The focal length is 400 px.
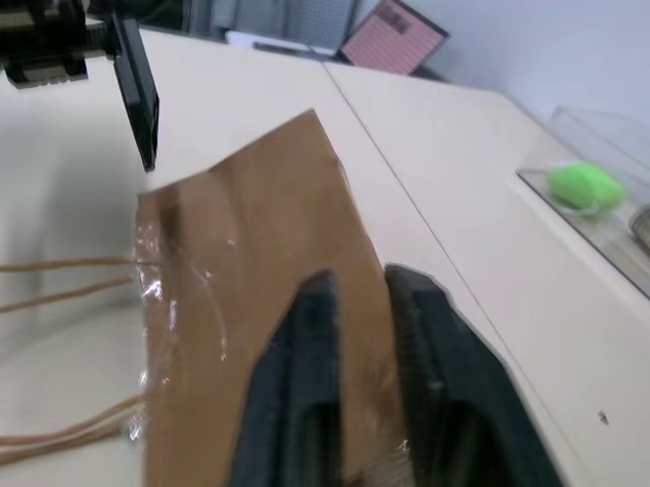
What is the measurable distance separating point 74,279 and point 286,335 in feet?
0.674

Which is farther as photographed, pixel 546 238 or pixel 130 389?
pixel 546 238

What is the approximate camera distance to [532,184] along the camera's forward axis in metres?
0.486

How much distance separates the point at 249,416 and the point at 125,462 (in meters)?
0.145

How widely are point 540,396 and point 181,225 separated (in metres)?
0.251

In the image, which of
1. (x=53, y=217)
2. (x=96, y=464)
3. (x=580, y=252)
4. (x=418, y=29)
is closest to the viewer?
(x=96, y=464)

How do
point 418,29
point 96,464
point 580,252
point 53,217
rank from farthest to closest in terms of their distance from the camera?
point 418,29
point 580,252
point 53,217
point 96,464

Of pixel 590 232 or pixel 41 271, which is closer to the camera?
pixel 41 271

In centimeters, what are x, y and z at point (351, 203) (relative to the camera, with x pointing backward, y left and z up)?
(-15.8, -1.3, 1.6)

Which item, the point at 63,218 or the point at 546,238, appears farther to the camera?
the point at 546,238

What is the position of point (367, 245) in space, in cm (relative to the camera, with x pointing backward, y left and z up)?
(-13.2, -1.6, 0.0)

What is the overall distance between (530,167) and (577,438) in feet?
1.127

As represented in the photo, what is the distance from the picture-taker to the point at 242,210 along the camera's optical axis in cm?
20.1

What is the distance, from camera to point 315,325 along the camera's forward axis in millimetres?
71

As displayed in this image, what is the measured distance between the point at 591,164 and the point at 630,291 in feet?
0.454

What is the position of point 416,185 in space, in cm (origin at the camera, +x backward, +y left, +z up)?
(-41.2, -10.1, 6.1)

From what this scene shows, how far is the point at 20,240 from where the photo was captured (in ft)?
0.778

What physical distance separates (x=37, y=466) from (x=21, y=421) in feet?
0.072

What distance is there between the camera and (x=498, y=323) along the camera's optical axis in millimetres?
293

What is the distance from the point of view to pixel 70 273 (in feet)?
0.749

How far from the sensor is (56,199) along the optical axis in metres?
0.268

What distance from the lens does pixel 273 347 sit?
7.0 cm

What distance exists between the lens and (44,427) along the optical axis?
17.1cm
